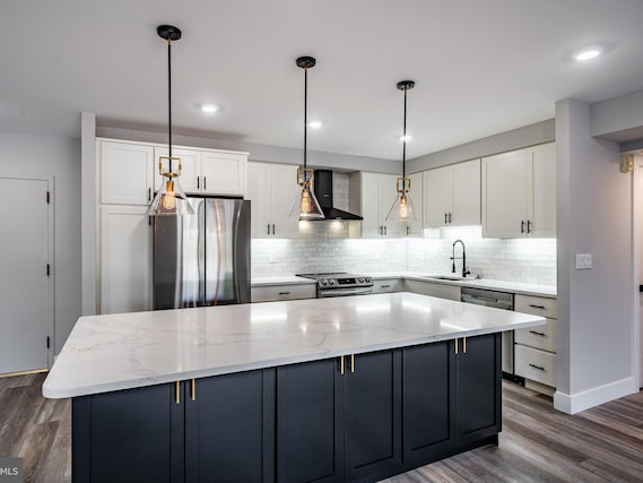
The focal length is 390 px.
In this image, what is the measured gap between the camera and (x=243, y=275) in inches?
148

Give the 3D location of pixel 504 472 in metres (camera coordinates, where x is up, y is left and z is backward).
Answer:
(-1.36, -1.08, -2.34)

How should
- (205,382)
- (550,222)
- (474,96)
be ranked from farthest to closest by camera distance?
1. (550,222)
2. (474,96)
3. (205,382)

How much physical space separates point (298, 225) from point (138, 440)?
11.3 ft

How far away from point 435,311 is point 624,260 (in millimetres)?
2087

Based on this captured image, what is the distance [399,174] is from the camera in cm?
541

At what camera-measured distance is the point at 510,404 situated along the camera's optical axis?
10.9ft

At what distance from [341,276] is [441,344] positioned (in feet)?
7.97

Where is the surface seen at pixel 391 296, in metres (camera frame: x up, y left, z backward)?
(-0.46, -0.58, -3.29)

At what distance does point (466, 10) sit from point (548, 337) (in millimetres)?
2783

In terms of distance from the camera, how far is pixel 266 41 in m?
2.17

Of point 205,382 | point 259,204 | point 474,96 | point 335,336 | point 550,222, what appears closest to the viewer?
point 205,382

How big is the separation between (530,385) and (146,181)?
4019mm

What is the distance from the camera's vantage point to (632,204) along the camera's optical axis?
11.7 ft

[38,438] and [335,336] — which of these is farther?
[38,438]

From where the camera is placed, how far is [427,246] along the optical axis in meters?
5.55

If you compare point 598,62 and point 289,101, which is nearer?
point 598,62

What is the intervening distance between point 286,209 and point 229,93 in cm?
191

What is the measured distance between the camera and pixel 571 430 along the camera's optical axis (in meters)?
2.90

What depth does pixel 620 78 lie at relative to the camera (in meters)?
2.74

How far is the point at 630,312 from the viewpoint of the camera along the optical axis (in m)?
3.56

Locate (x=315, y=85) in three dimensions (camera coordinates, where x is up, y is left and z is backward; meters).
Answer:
(1.11, 0.04, -2.79)
